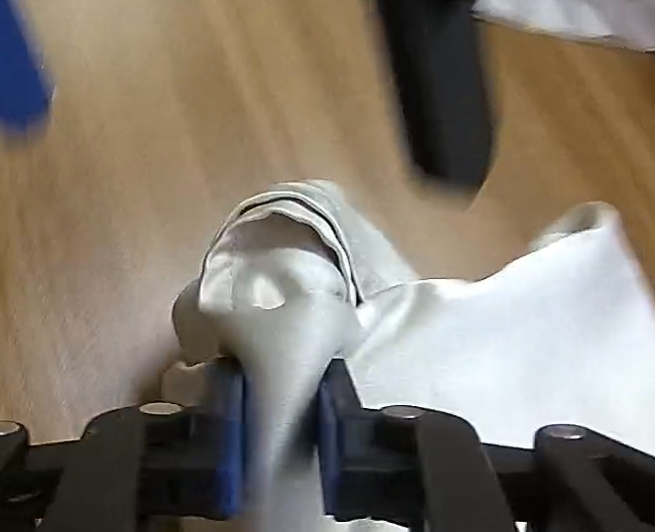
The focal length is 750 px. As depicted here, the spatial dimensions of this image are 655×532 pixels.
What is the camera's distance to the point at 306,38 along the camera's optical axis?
0.278 metres

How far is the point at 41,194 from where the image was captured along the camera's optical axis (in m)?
0.209

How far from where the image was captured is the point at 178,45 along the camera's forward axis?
252mm

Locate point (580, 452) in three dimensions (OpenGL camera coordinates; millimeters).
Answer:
(31, -23, -88)

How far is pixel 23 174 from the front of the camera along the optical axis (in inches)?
8.28

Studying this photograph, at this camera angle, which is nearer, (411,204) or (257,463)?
(257,463)

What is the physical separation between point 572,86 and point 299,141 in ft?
0.511

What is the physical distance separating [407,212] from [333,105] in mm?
47

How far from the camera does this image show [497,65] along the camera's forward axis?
0.319 m

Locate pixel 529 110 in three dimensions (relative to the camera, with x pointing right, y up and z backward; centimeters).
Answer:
(8.7, 6.6, -31.2)

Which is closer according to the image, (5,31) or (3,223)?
(5,31)

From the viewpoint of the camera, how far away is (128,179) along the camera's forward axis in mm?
221

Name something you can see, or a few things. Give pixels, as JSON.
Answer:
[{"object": "folded cream garment", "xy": [514, 327]}]

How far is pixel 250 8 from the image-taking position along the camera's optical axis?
27.4 cm

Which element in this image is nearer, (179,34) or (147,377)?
(147,377)

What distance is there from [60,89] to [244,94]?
6.3 cm

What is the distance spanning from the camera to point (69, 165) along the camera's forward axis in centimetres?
21.6

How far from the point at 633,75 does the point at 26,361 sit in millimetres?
321
